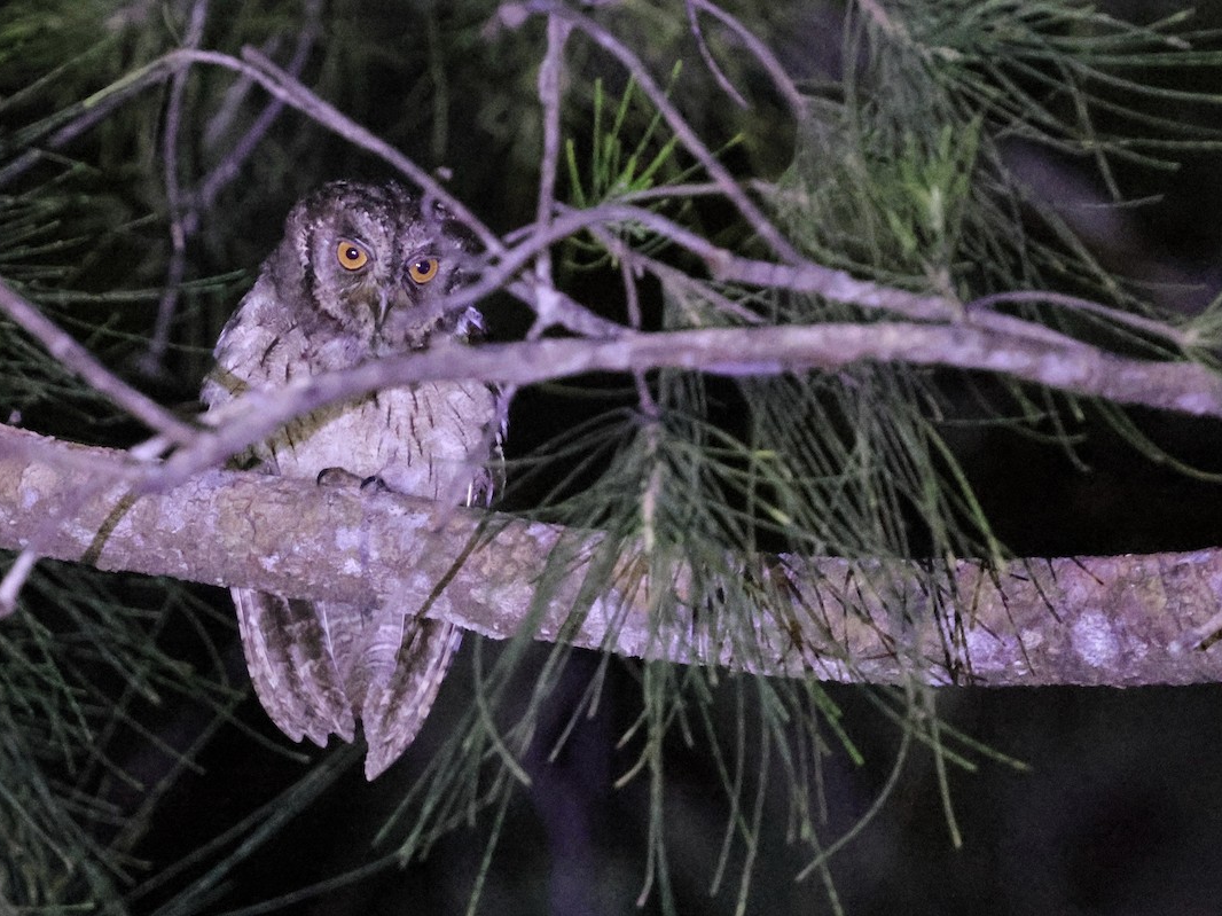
Input: How far should the jaws open to grab the owl at [380, 438] (centimeters)? Return JSON.
Output: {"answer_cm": 10.1}
Input: How long is the owl at [380, 438] in reality (centimeters)? Return JSON.
Output: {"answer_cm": 20.0}
